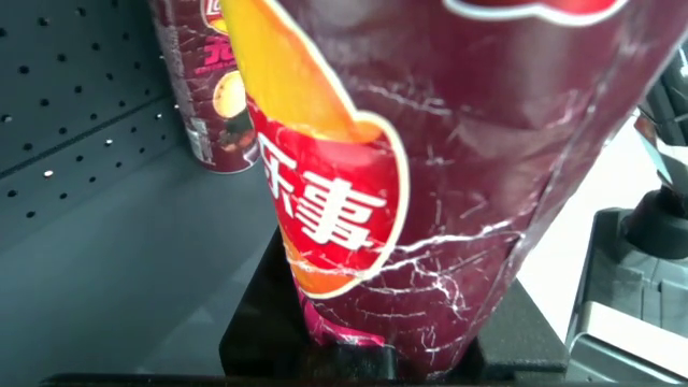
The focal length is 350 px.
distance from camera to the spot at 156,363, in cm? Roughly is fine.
22 cm

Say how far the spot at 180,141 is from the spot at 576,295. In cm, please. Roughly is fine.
52 cm

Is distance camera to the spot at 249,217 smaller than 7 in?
No

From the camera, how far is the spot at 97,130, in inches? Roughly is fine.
11 in

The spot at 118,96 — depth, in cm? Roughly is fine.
28 cm

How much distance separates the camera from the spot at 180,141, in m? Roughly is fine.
0.36 m

